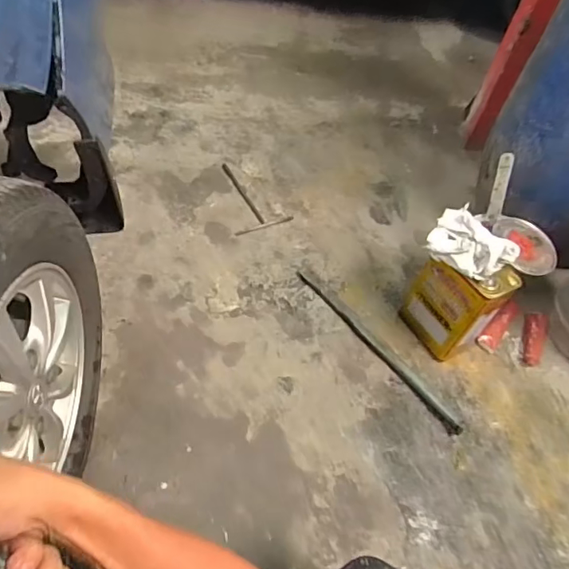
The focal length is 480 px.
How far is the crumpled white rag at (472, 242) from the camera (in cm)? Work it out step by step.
Edge pixels: (445, 209), (513, 263)
True span ≈ 19.1 cm
Apparent span = sqrt((513 - 445)^2 + (263 - 209)^2) = 87 px
Depth = focal length * true span / apparent span = 480 * 19.1 / 87 = 105.4 cm
